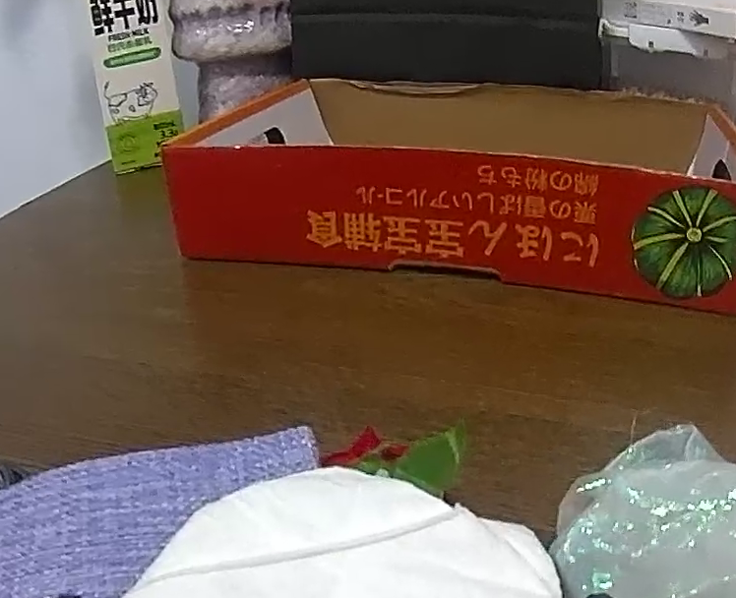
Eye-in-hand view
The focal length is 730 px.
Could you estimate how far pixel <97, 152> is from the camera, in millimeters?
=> about 859 millimeters
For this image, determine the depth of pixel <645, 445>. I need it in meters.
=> about 0.167 meters
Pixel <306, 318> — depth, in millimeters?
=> about 354 millimeters
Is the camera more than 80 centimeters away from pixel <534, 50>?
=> no
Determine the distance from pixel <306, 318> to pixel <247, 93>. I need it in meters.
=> about 0.359 meters
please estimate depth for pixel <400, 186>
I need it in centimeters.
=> about 37.0 centimeters
